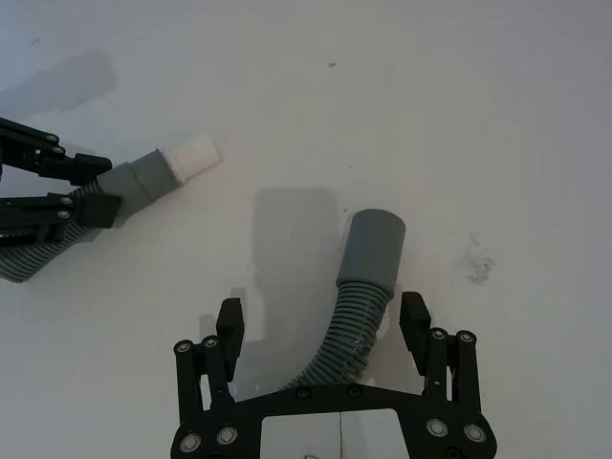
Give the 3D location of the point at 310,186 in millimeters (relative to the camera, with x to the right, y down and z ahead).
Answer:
(2, -26, 231)

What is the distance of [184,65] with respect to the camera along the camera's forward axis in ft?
0.945

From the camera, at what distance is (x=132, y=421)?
7.34 inches

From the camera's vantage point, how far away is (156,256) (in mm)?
221

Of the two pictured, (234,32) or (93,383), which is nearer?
(93,383)

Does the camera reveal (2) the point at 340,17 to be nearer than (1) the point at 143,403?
No

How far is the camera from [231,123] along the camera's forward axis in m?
0.253

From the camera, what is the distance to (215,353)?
0.465 feet

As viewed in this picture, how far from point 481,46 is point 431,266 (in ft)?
0.559

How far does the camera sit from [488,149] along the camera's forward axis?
0.235 m

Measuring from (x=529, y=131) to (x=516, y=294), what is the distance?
0.356 feet

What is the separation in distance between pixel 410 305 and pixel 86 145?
243 millimetres

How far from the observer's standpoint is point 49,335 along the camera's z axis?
205mm

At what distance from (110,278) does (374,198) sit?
16.2cm

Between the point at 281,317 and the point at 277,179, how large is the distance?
8.5 centimetres

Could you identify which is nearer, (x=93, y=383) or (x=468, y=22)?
(x=93, y=383)

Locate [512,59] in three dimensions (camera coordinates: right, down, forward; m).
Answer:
(0.143, -0.119, 0.261)

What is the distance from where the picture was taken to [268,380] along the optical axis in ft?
0.628

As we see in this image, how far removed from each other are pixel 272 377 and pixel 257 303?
3.9 cm

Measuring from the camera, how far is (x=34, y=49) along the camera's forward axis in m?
0.315

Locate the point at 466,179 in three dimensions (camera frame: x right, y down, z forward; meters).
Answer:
(0.097, -0.031, 0.228)
